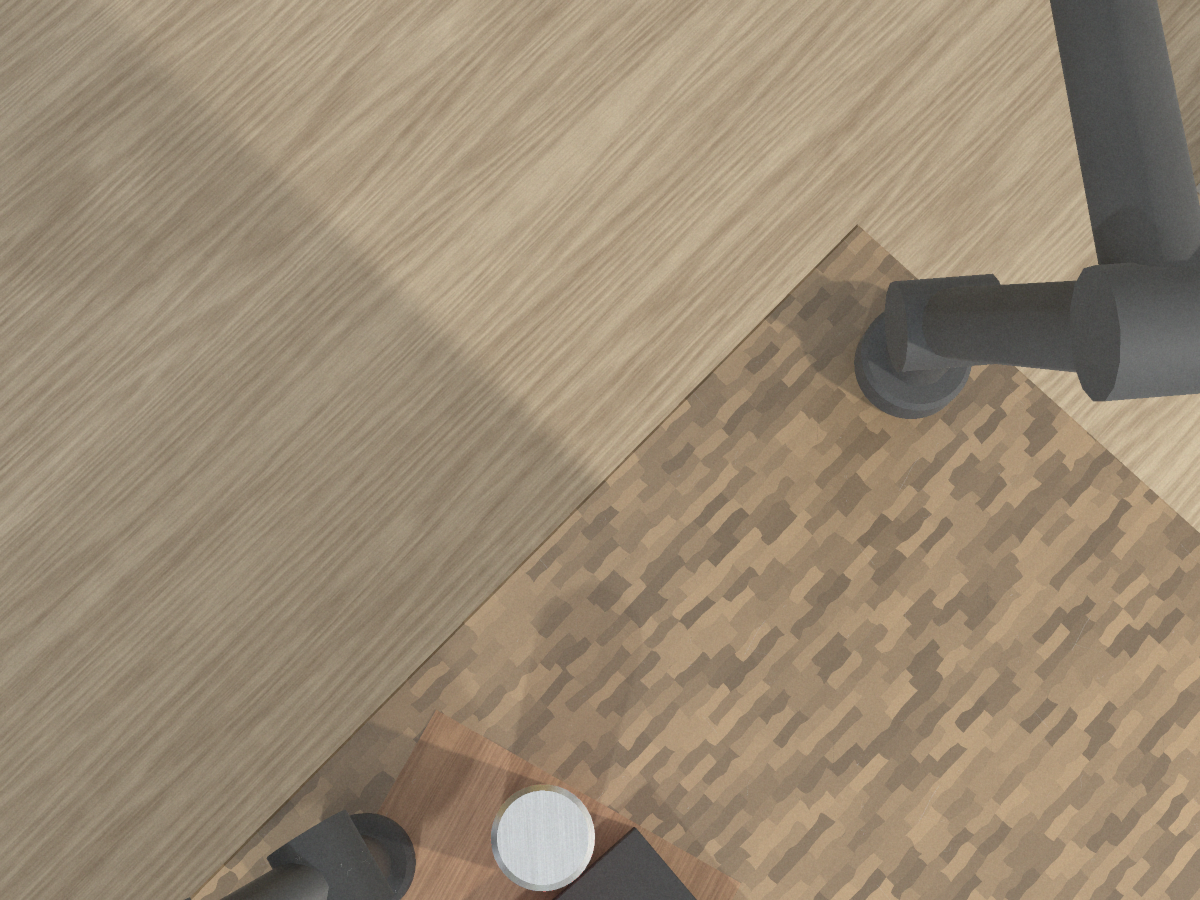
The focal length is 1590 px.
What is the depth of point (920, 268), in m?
2.091
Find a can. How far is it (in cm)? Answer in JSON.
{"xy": [542, 837], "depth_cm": 100.3}
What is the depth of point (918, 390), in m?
1.166
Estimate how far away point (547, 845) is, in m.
1.002
